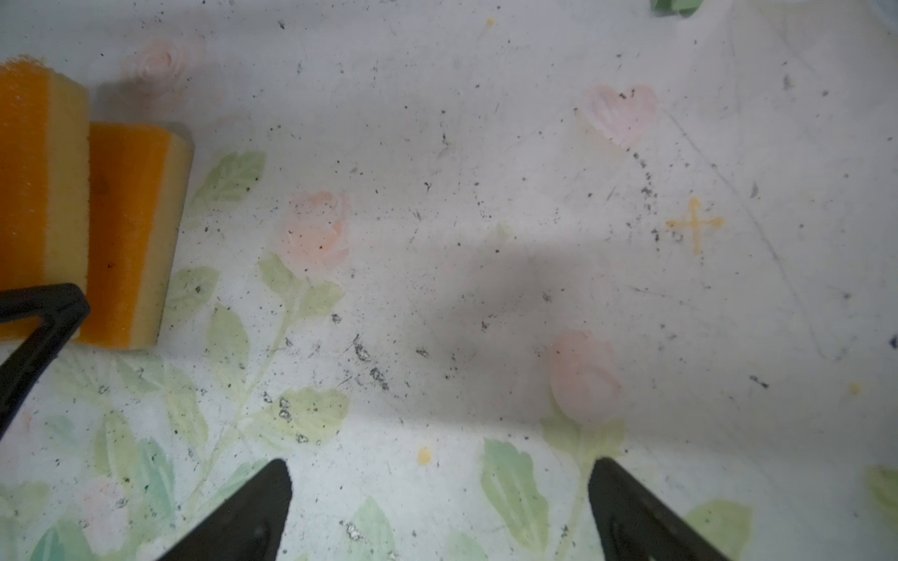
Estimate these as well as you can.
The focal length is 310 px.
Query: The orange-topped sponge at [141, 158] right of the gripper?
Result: No.
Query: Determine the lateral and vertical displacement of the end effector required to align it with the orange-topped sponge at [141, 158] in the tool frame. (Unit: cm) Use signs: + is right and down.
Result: (-15.9, -7.4)
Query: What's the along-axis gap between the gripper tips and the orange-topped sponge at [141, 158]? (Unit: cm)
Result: 12.5
